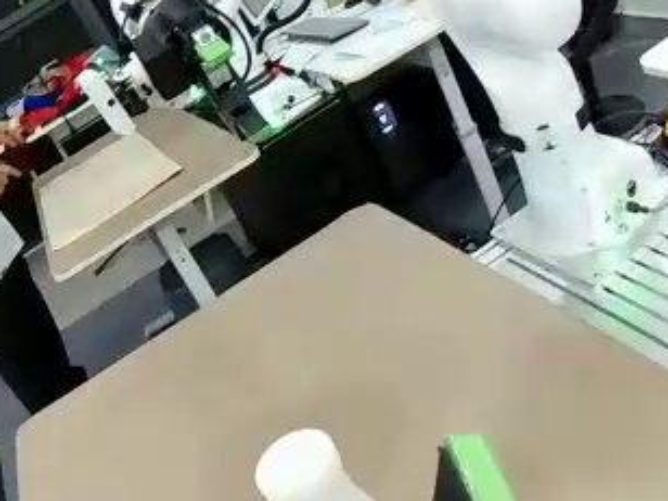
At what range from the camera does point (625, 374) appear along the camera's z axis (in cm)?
62.9

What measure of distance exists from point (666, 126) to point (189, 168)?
1.299 m

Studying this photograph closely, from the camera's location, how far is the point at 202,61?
65.8 cm

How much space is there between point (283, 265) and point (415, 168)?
2.083 m

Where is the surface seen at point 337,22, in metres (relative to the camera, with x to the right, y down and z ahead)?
(0.022, -0.744, 2.500)

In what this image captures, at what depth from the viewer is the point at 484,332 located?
0.761m

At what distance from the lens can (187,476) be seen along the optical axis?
0.772 m

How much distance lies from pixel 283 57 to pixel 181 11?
184.8 centimetres

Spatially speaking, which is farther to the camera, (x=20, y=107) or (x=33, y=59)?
(x=33, y=59)

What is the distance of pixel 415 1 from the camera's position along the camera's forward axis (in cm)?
237.4

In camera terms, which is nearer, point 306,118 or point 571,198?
point 571,198

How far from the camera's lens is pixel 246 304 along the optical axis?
1028 millimetres

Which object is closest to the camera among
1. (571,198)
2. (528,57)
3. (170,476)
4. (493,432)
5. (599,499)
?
(599,499)

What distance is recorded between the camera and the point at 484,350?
74.1cm

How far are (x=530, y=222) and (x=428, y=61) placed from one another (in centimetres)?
124.1

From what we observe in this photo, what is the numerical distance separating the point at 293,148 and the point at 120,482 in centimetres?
136.4

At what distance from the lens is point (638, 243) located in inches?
38.10

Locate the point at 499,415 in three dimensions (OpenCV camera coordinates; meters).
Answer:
(0.145, 0.141, 0.660)

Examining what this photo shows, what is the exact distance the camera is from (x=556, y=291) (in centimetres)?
98.0

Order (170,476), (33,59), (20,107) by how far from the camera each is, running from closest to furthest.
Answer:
(170,476)
(20,107)
(33,59)

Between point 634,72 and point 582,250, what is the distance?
237.2 cm

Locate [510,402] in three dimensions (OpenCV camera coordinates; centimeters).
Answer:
(15.6, 13.1, 66.6)

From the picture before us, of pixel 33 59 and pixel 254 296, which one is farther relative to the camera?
pixel 33 59
